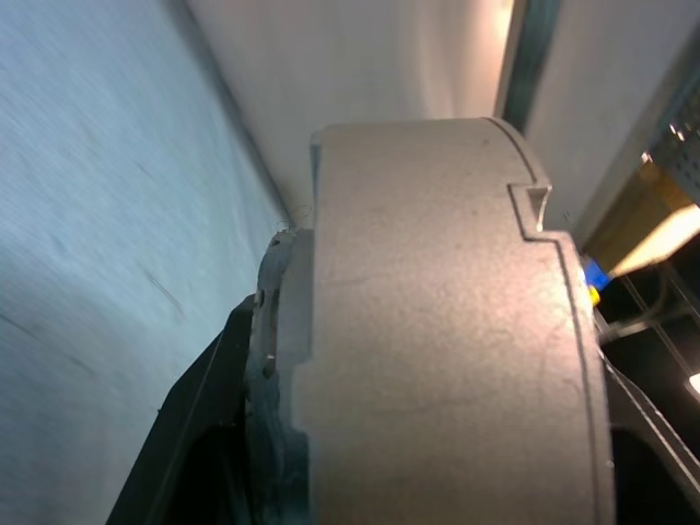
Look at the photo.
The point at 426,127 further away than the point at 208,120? no
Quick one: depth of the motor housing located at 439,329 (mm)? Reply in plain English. 57 mm.
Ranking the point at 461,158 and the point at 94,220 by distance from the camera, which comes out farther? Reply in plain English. It's the point at 94,220.
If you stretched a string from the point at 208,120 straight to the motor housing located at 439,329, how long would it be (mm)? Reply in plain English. Roughly 372 mm.
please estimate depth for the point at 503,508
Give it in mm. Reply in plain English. Its depth is about 55 mm.
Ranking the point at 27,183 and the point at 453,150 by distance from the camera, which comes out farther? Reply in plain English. The point at 27,183 lies farther out.
